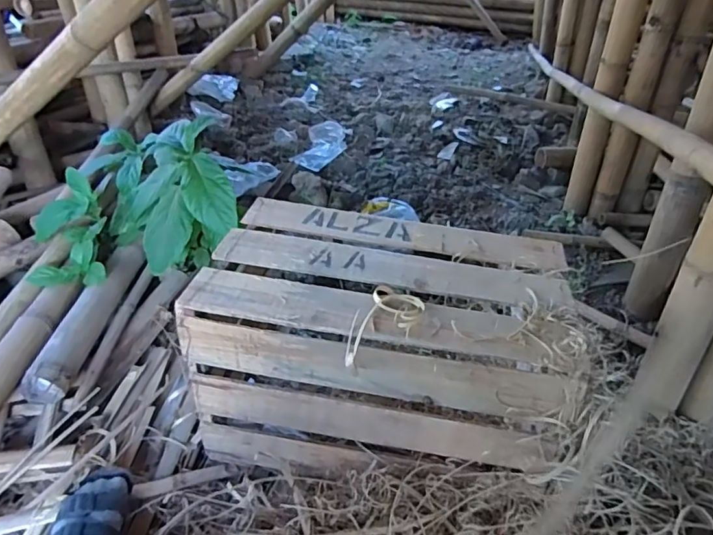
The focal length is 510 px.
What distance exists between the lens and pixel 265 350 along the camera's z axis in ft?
2.491

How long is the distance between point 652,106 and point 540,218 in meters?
0.449

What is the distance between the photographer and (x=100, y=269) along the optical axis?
1176mm

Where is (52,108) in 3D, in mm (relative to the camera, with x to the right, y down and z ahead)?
(-1076, -564, 1841)

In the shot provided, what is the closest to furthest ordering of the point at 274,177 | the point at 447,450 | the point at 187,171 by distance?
the point at 447,450, the point at 187,171, the point at 274,177

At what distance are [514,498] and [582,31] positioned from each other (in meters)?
2.146

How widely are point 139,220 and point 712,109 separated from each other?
133.6 cm

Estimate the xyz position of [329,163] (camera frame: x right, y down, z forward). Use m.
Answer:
(-0.099, -0.394, 1.932)

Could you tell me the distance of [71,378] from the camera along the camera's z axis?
0.999 meters

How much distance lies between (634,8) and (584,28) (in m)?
0.892

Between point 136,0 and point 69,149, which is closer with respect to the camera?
point 136,0

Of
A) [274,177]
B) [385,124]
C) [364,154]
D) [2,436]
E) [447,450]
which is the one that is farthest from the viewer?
[385,124]

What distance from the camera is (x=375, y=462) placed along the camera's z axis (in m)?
0.846

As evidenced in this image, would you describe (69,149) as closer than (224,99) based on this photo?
Yes

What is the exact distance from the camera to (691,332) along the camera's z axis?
0.838m

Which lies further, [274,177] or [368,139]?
[368,139]

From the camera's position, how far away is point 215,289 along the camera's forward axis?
30.55 inches

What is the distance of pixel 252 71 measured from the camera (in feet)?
8.959

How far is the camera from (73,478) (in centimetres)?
86.9

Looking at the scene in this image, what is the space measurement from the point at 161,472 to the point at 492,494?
1.903ft

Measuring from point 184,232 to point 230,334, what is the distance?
0.534 meters

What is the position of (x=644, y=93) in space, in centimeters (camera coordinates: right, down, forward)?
(84.2, -50.7, 146.4)

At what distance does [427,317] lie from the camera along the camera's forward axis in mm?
738
